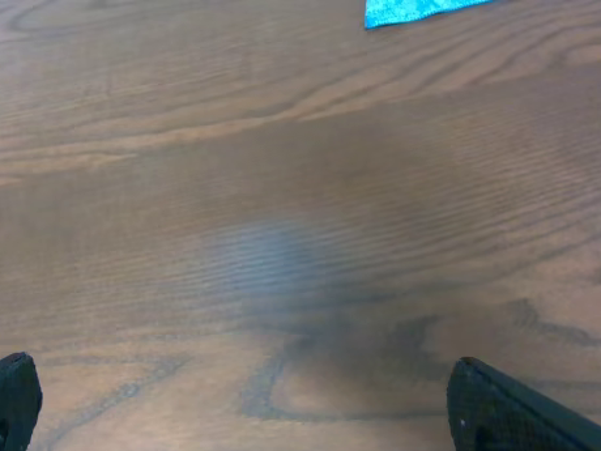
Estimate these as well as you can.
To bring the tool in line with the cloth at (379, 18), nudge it right.
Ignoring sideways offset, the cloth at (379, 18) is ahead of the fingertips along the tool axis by 37.0 centimeters.
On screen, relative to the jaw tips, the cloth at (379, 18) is higher.
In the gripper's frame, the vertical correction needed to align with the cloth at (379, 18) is 9.0 centimeters up.
